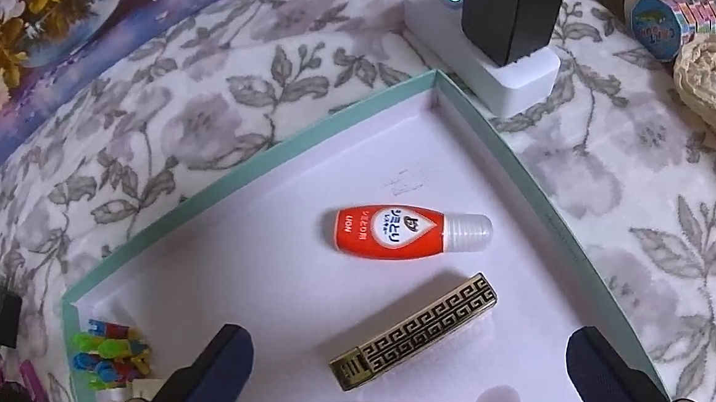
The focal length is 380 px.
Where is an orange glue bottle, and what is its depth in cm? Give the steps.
Position in the image: (373, 231)
Endpoints: (334, 232), (492, 232)
Size in pixels = 492 - 334 = 158 px
Actual size: about 7.6 cm
Depth = focal length * actual size / size in pixels = 380 * 7.6 / 158 = 18.3 cm
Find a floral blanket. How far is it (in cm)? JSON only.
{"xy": [294, 48], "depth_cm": 25.2}
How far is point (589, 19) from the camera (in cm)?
25.3
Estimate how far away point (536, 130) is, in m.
0.217
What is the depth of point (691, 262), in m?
0.177
